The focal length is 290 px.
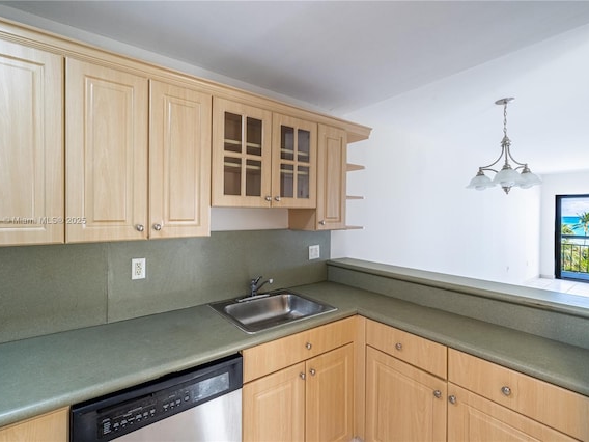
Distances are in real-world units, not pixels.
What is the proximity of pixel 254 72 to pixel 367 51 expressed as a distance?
0.71 m

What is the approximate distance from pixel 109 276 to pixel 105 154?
0.64m

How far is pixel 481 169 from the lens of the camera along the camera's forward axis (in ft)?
9.70

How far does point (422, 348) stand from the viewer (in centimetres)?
146

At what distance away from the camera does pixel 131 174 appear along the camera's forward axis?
1.29 metres

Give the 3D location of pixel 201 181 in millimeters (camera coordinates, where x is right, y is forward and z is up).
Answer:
(-484, 1495, 207)

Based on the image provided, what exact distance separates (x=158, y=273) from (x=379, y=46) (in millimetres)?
1740

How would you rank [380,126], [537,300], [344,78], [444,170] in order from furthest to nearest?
[444,170]
[380,126]
[344,78]
[537,300]

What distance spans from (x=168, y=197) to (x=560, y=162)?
6.68 metres

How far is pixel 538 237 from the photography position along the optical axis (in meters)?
6.87

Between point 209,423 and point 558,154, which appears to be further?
point 558,154

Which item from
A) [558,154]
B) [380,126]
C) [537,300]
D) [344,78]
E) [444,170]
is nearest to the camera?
[537,300]

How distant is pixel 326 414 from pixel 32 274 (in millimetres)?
1633

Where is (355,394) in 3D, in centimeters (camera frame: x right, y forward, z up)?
(36, 178, -105)

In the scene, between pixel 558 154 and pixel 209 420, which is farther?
pixel 558 154

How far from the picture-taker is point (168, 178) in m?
1.39

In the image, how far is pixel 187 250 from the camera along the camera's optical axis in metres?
1.72

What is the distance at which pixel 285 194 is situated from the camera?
187 centimetres

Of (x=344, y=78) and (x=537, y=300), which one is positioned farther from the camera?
(x=344, y=78)

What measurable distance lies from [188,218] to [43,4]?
3.69ft

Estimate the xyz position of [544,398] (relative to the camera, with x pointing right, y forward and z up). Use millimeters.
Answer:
(928, 1116, -661)

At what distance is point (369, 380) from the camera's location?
66.9 inches

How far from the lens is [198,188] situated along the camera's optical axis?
149cm
